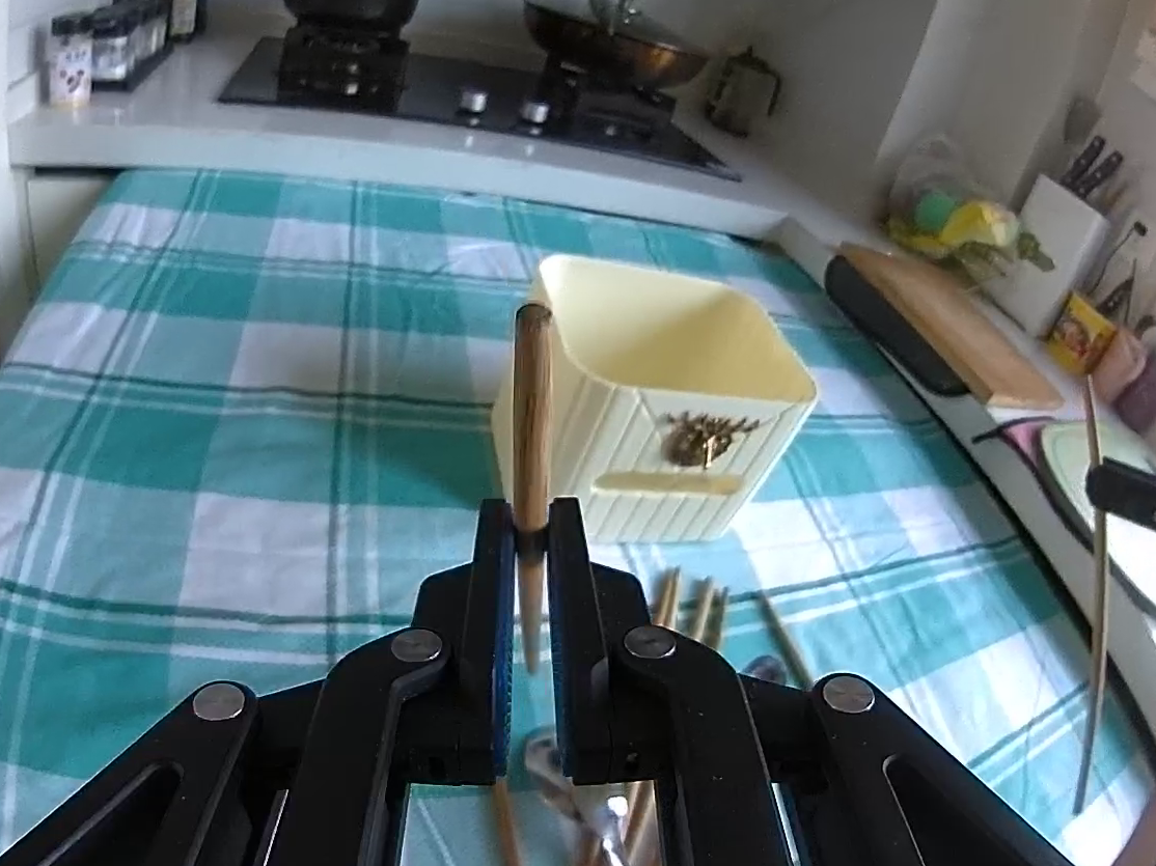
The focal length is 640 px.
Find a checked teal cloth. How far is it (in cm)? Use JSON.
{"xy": [197, 394], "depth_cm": 38.5}
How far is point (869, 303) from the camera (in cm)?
70.5
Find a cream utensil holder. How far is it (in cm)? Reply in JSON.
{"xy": [666, 394], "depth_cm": 30.6}
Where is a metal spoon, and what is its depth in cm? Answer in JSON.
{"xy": [626, 863], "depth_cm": 22.0}
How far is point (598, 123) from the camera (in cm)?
94.1
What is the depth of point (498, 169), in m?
0.721
